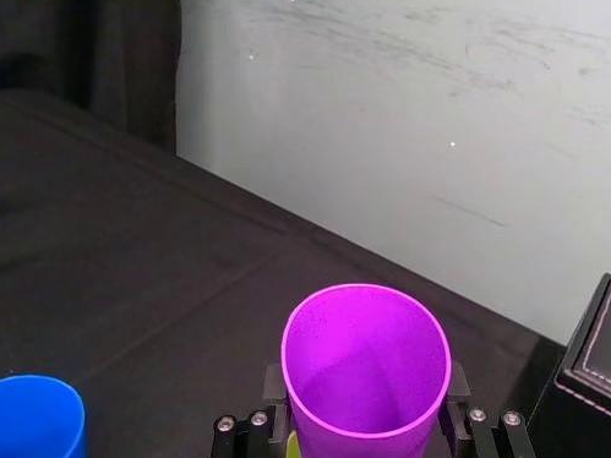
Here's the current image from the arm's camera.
**Question:** Order the purple cup at (365, 374) and the surface at (176, 42) by distance to the camera: which is closest?
**Answer:** purple cup at (365, 374)

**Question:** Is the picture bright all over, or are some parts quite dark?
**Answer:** the left side is quite dark

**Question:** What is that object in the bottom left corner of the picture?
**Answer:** a blue cup

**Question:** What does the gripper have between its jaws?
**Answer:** a bright purple cup

**Question:** Please give distance of the surface at (418, 404) from the purple cup at (365, 374). Answer in m.
**Answer:** 0.025

